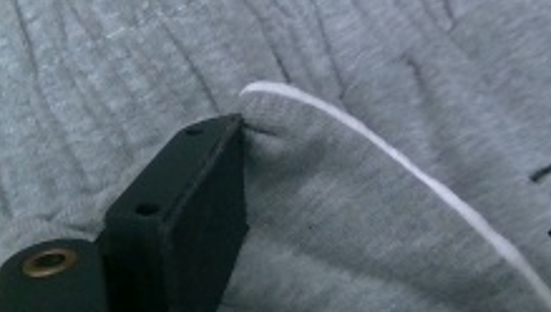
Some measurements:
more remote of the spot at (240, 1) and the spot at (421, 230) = The spot at (240, 1).
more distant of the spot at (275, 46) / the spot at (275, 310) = The spot at (275, 46).
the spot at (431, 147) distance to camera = 133 millimetres.
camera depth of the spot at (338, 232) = 109 millimetres.
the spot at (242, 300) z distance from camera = 109 millimetres.
